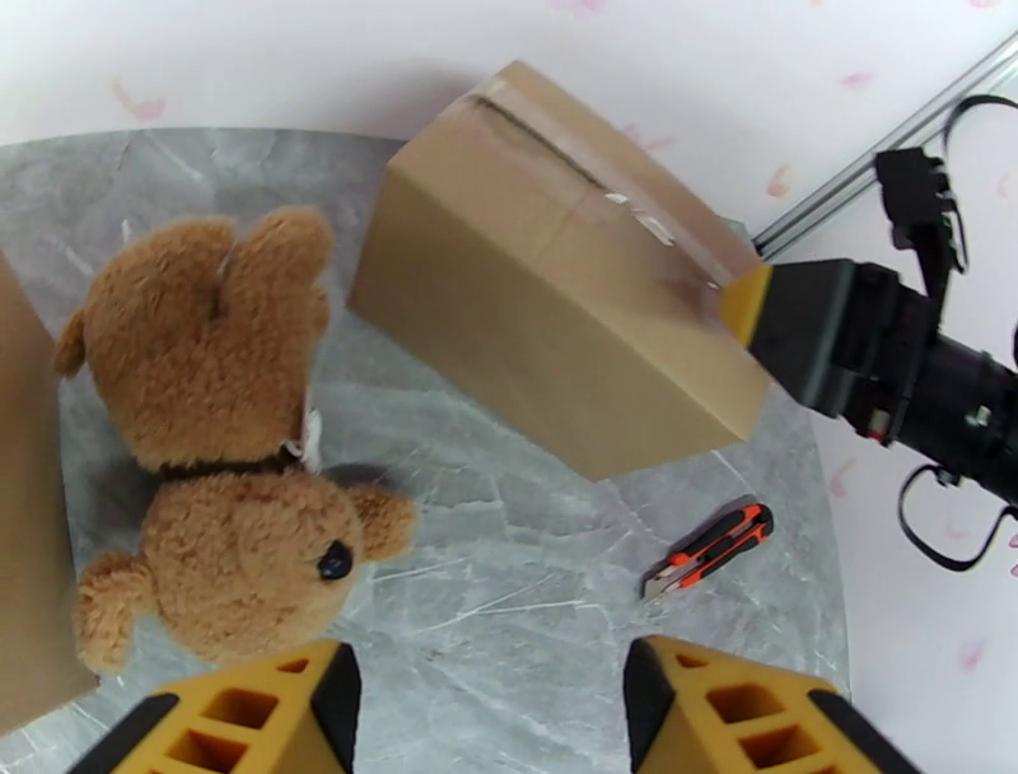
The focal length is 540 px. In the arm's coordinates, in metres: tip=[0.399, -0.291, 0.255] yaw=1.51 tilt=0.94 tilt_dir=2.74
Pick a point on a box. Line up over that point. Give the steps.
Box: at (561, 293)
Spot straight below the gripper: (333, 615)
Gap right in the picture ≈ 0.069 m
Gap up in the picture ≈ 0.147 m
Picture right, in the arm's axes = (cos(yaw), sin(yaw)) = (cos(1.51), sin(1.51)) = (0.061, 0.998)
Picture up, in the arm's axes = (-sin(yaw), cos(yaw)) = (-0.998, 0.061)
Move = gap right * picture right + gap up * picture up = 0.069 * (0.061, 0.998) + 0.147 * (-0.998, 0.061) = (-0.142, 0.078) m
New position = tip + move = (0.399, -0.291) + (-0.142, 0.078) = (0.257, -0.213) m
Length of the move = sqrt((-0.142)^2 + 0.078^2) = 0.162 m
Lined up before the move (within 0.02 m)? 0.162 >= 0.02, so no
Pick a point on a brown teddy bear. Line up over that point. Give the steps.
Brown teddy bear: at (215, 369)
Spot straight below the gripper: (333, 615)
Gap right in the picture ≈ -0.078 m
Gap up in the picture ≈ 0.104 m
Picture right, in the arm's axes = (cos(yaw), sin(yaw)) = (cos(1.51), sin(1.51)) = (0.061, 0.998)
Picture up, in the arm's axes = (-sin(yaw), cos(yaw)) = (-0.998, 0.061)
Move = gap right * picture right + gap up * picture up = -0.078 * (0.061, 0.998) + 0.104 * (-0.998, 0.061) = (-0.109, -0.071) m
New position = tip + move = (0.399, -0.291) + (-0.109, -0.071) = (0.290, -0.362) m
Length of the move = sqrt((-0.109)^2 + (-0.071)^2) = 0.130 m
Lined up before the move (within 0.02 m)? 0.130 >= 0.02, so no
